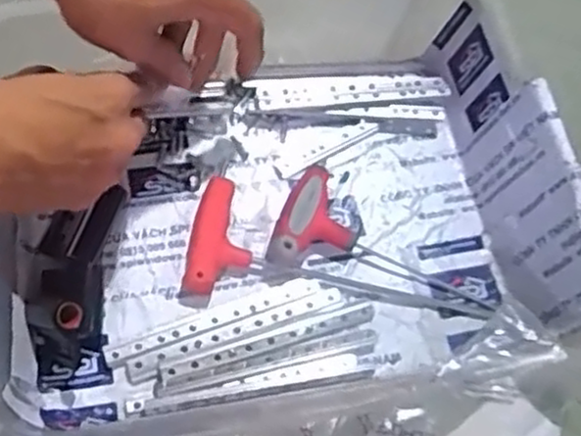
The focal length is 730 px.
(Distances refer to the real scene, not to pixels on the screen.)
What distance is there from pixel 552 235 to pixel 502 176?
55 mm

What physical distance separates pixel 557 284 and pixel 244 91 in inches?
9.09

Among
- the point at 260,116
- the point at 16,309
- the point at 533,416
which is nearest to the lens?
the point at 533,416

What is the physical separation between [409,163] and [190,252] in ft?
0.530

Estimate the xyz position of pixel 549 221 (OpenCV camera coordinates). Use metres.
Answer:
(0.147, 0.002, 0.433)

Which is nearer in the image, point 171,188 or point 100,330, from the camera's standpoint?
point 100,330

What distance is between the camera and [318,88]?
0.502 metres

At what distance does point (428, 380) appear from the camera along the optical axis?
0.365 metres

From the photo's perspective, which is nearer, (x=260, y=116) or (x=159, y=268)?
(x=159, y=268)

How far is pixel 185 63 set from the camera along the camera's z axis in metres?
0.443

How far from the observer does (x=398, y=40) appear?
0.520 metres

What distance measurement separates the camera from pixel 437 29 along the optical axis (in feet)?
1.669

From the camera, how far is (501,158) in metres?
0.469

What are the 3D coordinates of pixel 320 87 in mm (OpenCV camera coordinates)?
(20, -89, 503)

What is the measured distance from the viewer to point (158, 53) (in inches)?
16.24

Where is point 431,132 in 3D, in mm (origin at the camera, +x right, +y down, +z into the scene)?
(96, -58, 510)

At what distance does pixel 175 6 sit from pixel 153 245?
0.502 feet

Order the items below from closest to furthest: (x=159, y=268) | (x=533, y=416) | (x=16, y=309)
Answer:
(x=533, y=416) < (x=16, y=309) < (x=159, y=268)

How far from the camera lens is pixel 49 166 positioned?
363 millimetres

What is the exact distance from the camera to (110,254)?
45.0 cm

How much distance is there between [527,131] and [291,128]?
152 millimetres

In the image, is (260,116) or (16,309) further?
(260,116)

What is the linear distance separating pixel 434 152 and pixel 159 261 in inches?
7.84
